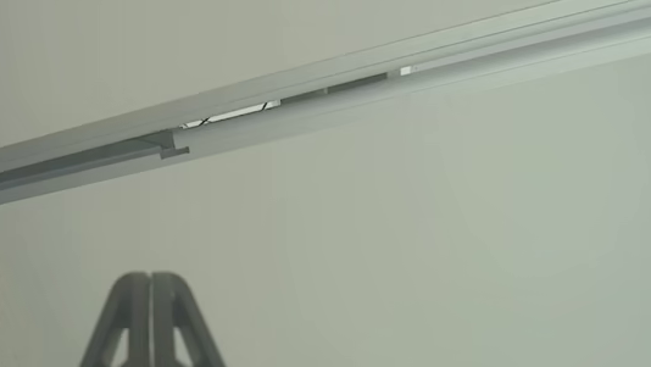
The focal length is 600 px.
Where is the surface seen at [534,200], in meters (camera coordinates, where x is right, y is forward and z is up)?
(0.233, 0.788, -0.021)

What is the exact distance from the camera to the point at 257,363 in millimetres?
822

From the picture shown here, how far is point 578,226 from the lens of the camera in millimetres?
814

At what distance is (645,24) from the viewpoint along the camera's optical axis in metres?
0.698

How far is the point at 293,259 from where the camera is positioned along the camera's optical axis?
2.504ft

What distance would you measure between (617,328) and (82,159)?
2.358 feet

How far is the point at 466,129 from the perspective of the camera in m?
0.732

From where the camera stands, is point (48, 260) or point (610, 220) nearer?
point (48, 260)

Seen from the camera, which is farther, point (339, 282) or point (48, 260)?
point (339, 282)

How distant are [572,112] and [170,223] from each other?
461 millimetres

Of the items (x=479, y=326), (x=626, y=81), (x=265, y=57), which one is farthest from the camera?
(x=479, y=326)

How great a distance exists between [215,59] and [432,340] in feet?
1.556

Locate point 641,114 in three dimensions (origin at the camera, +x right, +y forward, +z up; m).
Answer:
(0.332, 0.763, 0.074)

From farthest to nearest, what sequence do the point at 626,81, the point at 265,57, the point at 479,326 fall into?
the point at 479,326 → the point at 626,81 → the point at 265,57

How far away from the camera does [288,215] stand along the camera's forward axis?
737 millimetres

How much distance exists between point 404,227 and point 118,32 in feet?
1.324

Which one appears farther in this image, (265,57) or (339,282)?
(339,282)

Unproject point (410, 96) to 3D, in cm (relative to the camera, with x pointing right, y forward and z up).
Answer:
(8.3, 68.5, 9.0)

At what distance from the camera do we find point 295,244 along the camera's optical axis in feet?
2.481

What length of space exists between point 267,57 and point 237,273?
27.5 centimetres

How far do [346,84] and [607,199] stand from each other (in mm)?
345

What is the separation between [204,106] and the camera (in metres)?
0.650

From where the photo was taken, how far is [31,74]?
597 millimetres
